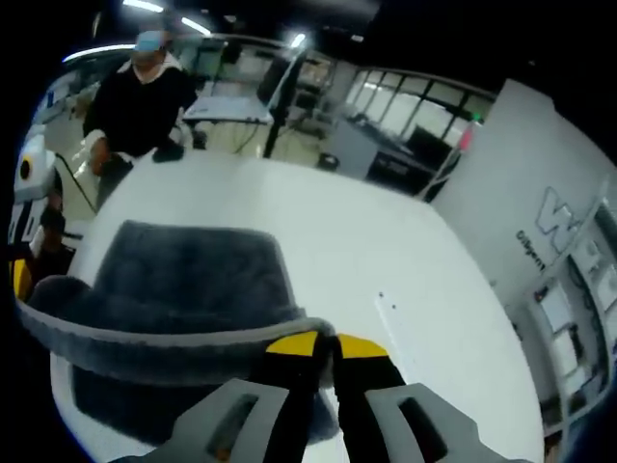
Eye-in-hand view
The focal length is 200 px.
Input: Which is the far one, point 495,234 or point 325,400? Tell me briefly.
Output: Comparing point 495,234 with point 325,400, the object at greater depth is point 495,234.
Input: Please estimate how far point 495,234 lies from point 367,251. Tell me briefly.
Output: Measured in 3D, the distance from point 495,234 to point 367,251 is 223.0 centimetres.
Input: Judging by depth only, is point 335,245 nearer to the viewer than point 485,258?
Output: Yes.
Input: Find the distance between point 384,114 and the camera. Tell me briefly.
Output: Seen from the camera, point 384,114 lies at a depth of 412.7 centimetres.
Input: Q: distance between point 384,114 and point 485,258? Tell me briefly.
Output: The 3D distance between point 384,114 and point 485,258 comes to 404.6 centimetres.
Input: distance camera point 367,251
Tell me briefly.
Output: The range from the camera to point 367,251 is 45.0 centimetres.
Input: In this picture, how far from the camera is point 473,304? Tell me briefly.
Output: Relative to the camera, point 473,304 sits at a depth of 46.7 centimetres.
